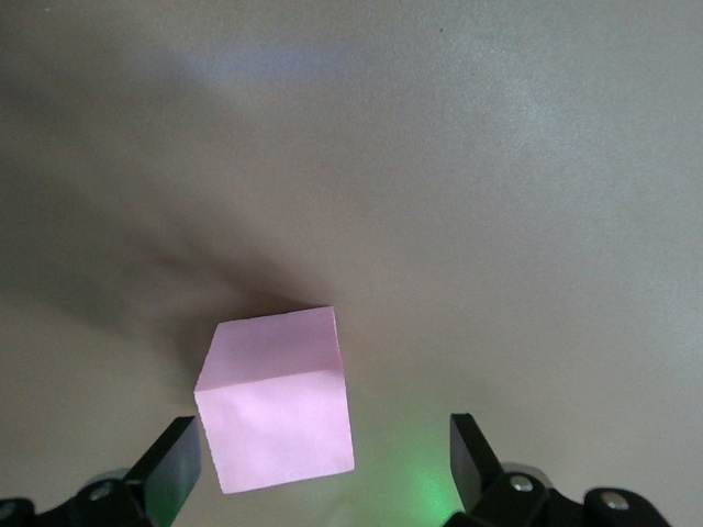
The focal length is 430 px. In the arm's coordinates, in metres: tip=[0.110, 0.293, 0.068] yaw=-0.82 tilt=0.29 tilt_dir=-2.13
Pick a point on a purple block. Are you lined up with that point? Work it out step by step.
Purple block: at (269, 390)
Where the gripper would land: (325, 390)
Gap right in the picture ~ -0.023 m
Gap up in the picture ~ 0.002 m
Picture right, in the arm's axes = (cos(yaw), sin(yaw)) = (cos(-0.82), sin(-0.82)) = (0.682, -0.731)
Picture up, in the arm's axes = (-sin(yaw), cos(yaw)) = (0.731, 0.682)
Move = gap right * picture right + gap up * picture up = -0.023 * (0.682, -0.731) + 0.002 * (0.731, 0.682) = (-0.014, 0.018) m
Target = tip + move = (0.110, 0.293) + (-0.014, 0.018) = (0.096, 0.311) m
Length of the move = sqrt((-0.014)**2 + 0.018**2) = 0.023 m
Lined up (within 0.02 m)? 0.023 >= 0.02, so no
